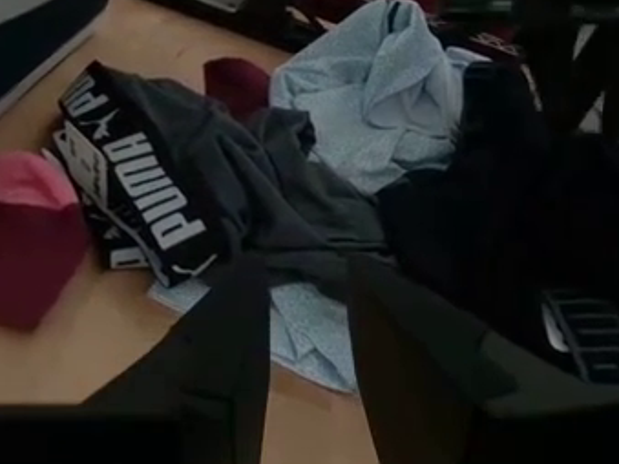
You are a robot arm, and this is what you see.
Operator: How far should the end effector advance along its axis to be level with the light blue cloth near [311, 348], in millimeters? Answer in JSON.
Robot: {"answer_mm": 165}
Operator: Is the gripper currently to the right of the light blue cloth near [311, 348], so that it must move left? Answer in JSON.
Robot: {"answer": false}
